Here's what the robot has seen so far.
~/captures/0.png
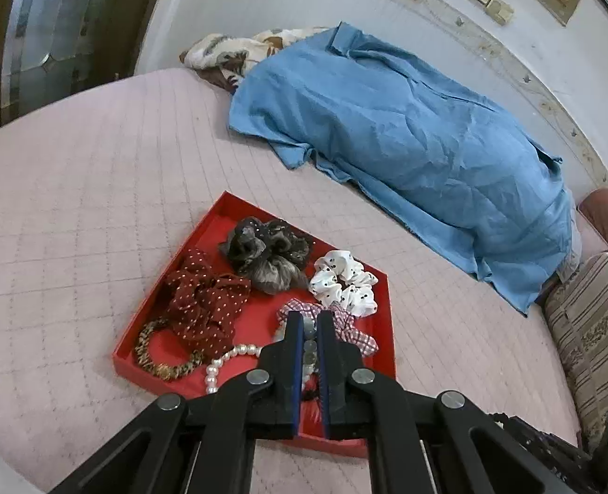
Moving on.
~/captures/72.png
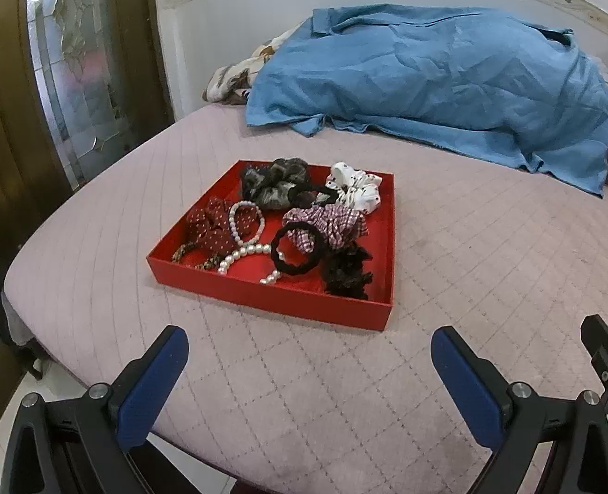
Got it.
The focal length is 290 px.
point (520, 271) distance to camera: 28 centimeters
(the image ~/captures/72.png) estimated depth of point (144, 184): 48 centimeters
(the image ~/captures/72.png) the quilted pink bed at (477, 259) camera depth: 30 centimeters
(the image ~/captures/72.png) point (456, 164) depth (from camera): 49 centimeters
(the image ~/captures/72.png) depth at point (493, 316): 23 centimeters
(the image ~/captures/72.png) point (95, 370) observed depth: 21 centimeters
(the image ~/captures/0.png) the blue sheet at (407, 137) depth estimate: 57 centimeters
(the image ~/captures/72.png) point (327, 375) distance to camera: 21 centimeters
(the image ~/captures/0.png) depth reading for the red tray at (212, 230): 32 centimeters
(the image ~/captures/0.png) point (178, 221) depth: 31 centimeters
